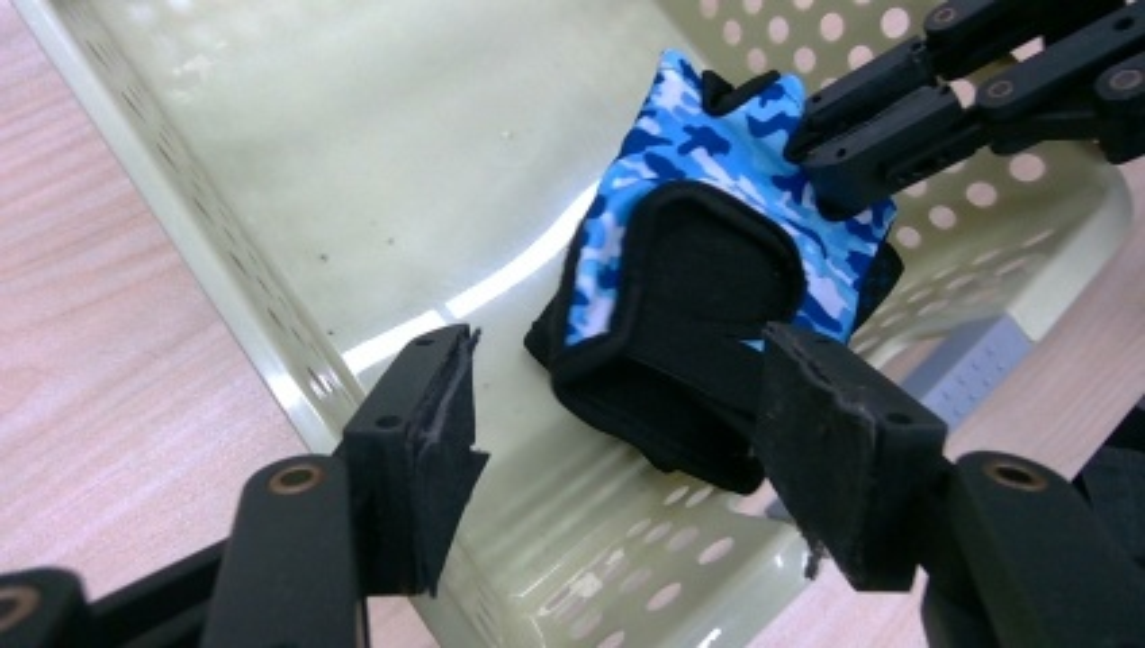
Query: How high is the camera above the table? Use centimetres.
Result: 19.2
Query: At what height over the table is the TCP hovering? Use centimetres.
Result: 8.7
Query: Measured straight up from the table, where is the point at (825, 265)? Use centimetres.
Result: 5.2
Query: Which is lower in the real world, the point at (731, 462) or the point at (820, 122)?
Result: point at (731, 462)
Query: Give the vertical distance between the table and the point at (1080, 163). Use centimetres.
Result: 7.9
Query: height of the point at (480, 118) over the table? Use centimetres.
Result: 0.0
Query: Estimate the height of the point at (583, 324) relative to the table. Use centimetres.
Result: 4.1
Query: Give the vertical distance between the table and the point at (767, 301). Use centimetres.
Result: 5.0
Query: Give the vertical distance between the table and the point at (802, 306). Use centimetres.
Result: 5.1
